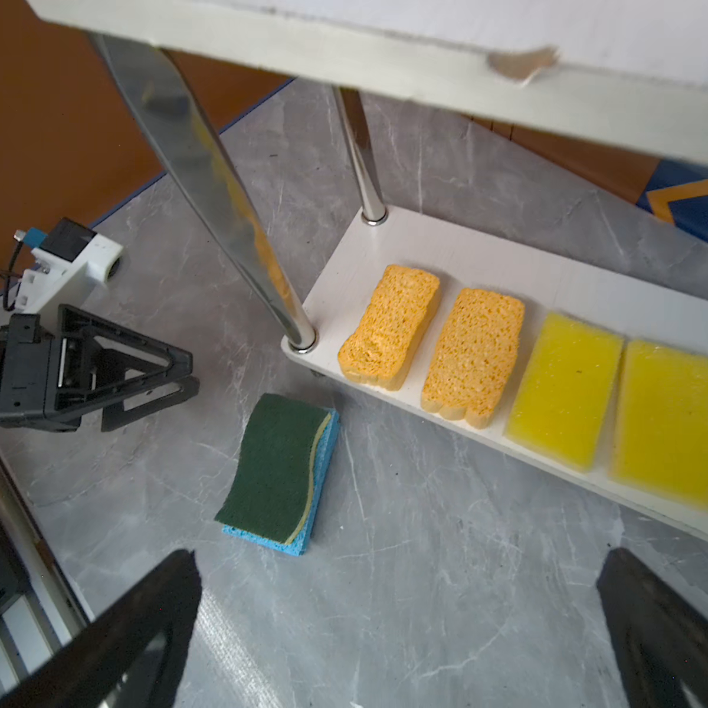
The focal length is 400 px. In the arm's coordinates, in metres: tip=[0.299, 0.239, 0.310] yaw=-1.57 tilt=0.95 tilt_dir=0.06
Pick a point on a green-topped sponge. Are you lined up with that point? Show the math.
Green-topped sponge: at (266, 512)
Going straight down, the gripper lands at: (427, 567)
Offset right in the picture ≈ -0.132 m
Offset up in the picture ≈ 0.039 m
Picture right, in the arm's axes = (cos(yaw), sin(yaw)) = (cos(-1.57), sin(-1.57)) = (0.001, -1.000)
Picture up, in the arm's axes = (-sin(yaw), cos(yaw)) = (1.000, 0.001)
Move = offset right × picture right + offset up × picture up = -0.132 × (0.001, -1.000) + 0.039 × (1.000, 0.001) = (0.039, 0.132) m
Target = tip + move = (0.299, 0.239) + (0.039, 0.132) = (0.338, 0.371) m
Distance to move = √(0.039² + 0.132²) = 0.138 m
Lined up (within 0.02 m)? 0.138 ≥ 0.02, so no
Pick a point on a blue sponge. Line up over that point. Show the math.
Blue sponge: at (294, 549)
Going straight down, the gripper lands at: (427, 567)
Offset right in the picture ≈ -0.116 m
Offset up in the picture ≈ 0.013 m
Picture right, in the arm's axes = (cos(yaw), sin(yaw)) = (cos(-1.57), sin(-1.57)) = (0.001, -1.000)
Picture up, in the arm's axes = (-sin(yaw), cos(yaw)) = (1.000, 0.001)
Move = offset right × picture right + offset up × picture up = -0.116 × (0.001, -1.000) + 0.013 × (1.000, 0.001) = (0.013, 0.116) m
Target = tip + move = (0.299, 0.239) + (0.013, 0.116) = (0.312, 0.355) m
Distance to move = √(0.013² + 0.116²) = 0.117 m
Already lined up (within 0.02 m)? 0.117 ≥ 0.02, so no
